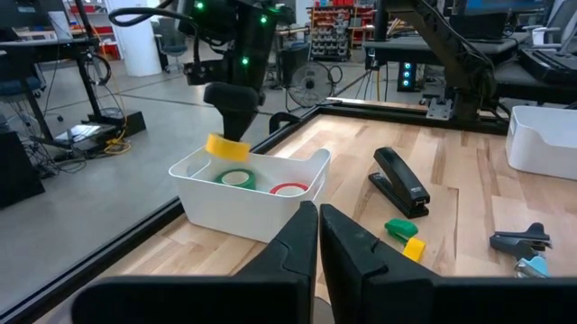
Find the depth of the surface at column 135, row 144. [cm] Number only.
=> 285.8
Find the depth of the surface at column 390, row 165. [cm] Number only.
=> 44.2
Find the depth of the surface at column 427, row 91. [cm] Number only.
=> 347.5
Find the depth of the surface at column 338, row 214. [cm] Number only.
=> 9.3
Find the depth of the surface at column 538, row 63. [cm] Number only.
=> 81.9
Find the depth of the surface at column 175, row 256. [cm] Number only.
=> 35.5
